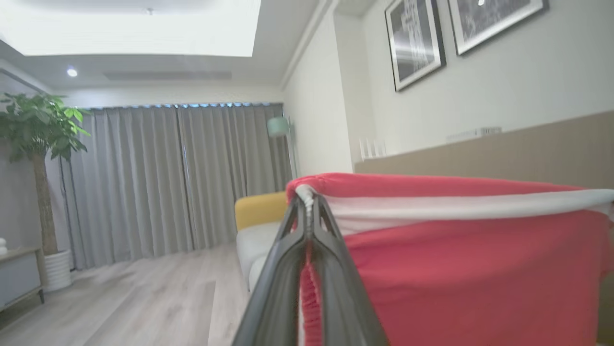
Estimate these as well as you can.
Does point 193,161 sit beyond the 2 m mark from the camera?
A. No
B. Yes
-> B.
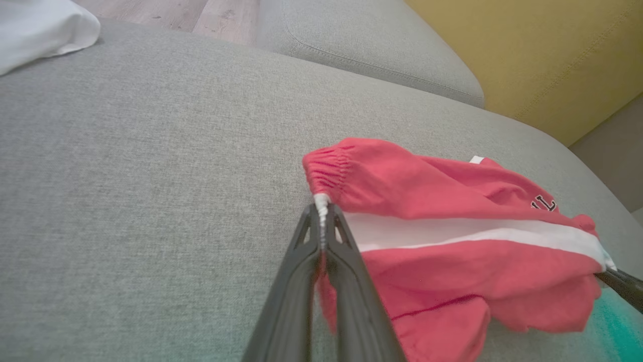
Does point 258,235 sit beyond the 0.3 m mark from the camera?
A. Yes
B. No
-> B.
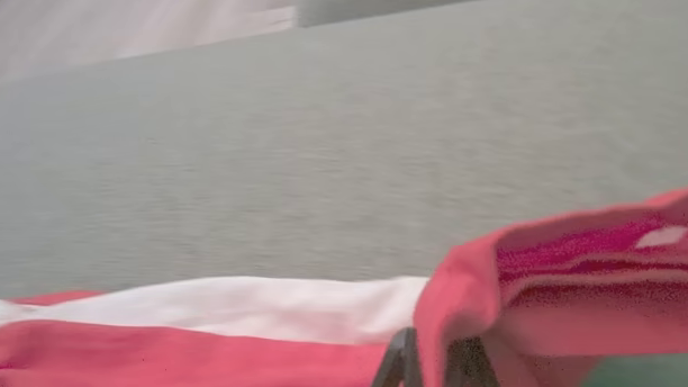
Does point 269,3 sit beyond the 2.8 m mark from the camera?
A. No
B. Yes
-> A.
